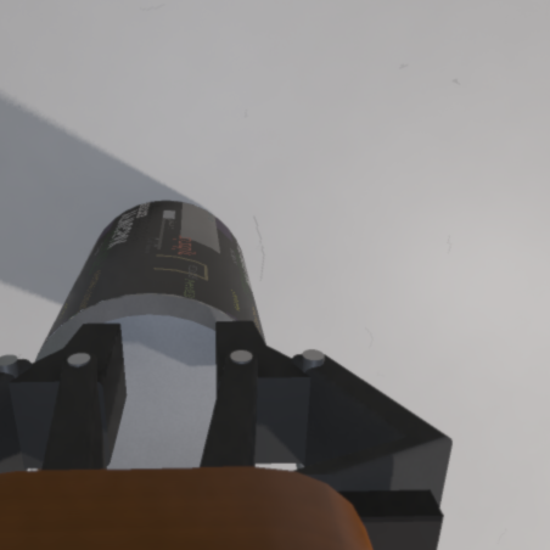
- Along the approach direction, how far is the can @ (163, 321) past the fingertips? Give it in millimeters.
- Approximately 8mm.
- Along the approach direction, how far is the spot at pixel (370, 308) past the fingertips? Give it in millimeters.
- Approximately 120mm.
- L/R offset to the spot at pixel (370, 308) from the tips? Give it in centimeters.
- Estimate: 9.3cm to the right.
